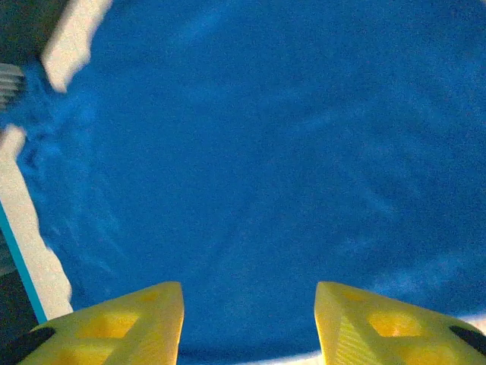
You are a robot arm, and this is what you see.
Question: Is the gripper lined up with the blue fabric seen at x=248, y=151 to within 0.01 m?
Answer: no

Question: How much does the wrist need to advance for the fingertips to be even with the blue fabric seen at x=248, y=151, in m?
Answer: That'd be 0.195 m.

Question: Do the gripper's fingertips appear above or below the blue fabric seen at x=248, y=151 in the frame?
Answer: In the frame, the gripper's fingertips are below the blue fabric seen at x=248, y=151.

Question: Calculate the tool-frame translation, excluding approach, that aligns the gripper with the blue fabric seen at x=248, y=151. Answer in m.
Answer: Shift 0.002 m to the right and 0.023 m down.

